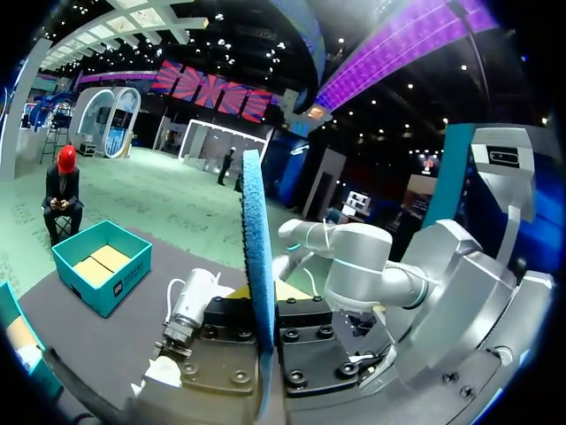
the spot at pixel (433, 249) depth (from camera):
0.36 m
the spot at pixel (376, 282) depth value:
0.33 m
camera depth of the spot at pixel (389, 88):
3.62 m
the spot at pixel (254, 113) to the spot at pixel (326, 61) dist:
3.39 m
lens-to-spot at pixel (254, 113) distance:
6.36 m
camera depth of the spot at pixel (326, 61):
3.92 m
